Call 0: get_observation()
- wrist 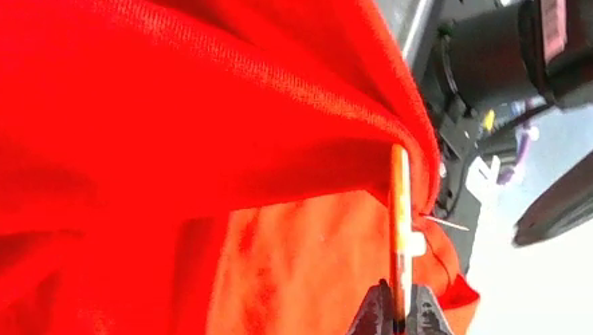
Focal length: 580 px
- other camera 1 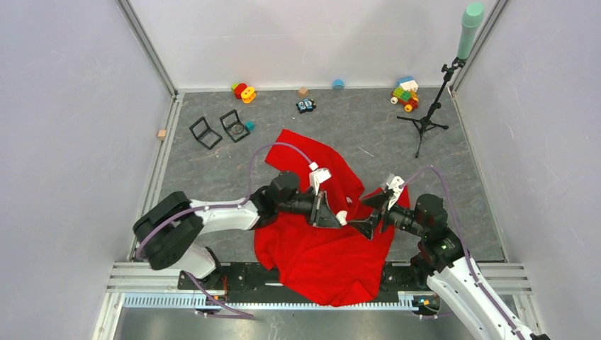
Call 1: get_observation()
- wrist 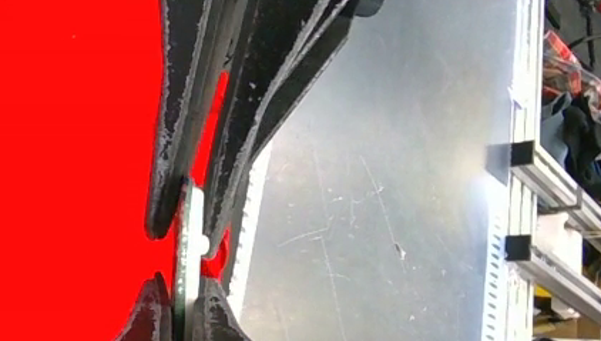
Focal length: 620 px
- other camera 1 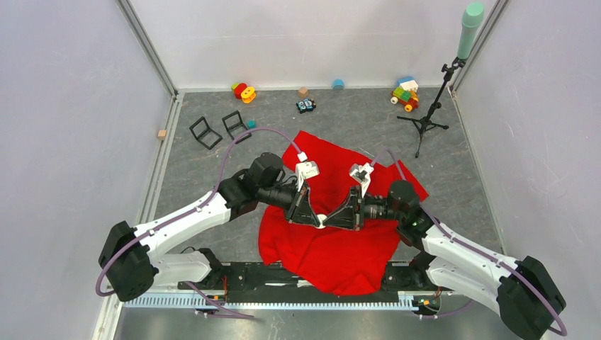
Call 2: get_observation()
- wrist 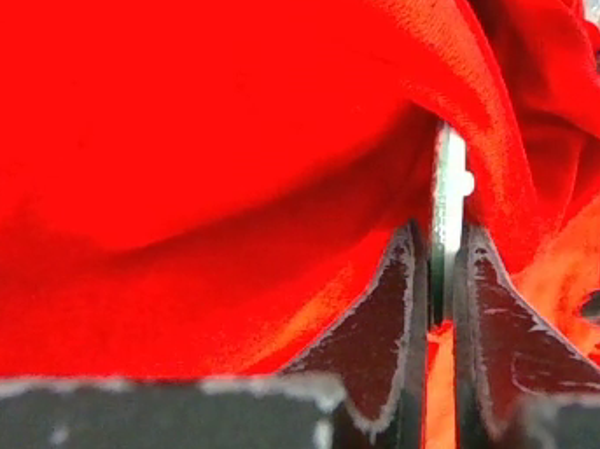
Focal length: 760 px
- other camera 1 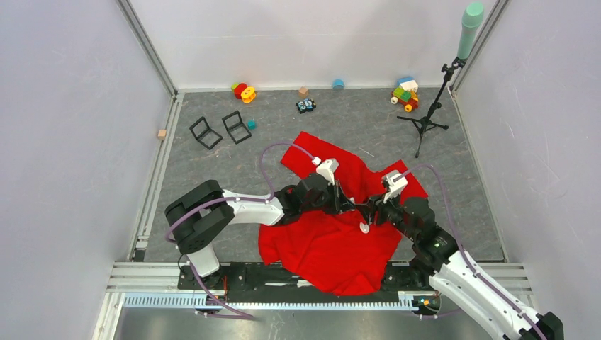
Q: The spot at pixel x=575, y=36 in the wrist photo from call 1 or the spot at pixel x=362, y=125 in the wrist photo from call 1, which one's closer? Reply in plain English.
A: The spot at pixel x=362, y=125 in the wrist photo from call 1 is closer to the camera.
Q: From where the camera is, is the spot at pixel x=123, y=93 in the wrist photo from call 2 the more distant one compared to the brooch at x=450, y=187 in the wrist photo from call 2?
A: yes
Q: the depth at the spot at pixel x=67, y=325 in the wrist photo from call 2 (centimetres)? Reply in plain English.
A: It's 16.4 cm away.
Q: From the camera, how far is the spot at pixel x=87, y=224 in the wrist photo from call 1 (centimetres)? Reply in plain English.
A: It's roughly 31.2 cm from the lens.
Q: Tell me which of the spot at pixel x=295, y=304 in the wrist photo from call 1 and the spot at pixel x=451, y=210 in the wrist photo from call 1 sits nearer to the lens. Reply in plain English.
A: The spot at pixel x=295, y=304 in the wrist photo from call 1 is nearer the lens.
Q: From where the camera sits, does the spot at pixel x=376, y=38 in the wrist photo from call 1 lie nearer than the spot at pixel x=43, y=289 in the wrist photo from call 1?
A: no
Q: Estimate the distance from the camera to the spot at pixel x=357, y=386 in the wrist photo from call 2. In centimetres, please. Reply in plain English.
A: Maybe 7.9 cm.
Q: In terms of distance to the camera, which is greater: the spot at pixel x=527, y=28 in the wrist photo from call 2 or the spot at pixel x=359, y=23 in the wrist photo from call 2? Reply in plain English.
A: That would be the spot at pixel x=527, y=28 in the wrist photo from call 2.
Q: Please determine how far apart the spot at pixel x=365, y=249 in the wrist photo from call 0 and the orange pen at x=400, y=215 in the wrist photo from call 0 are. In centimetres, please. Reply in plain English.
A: About 19.7 cm, straight-line.
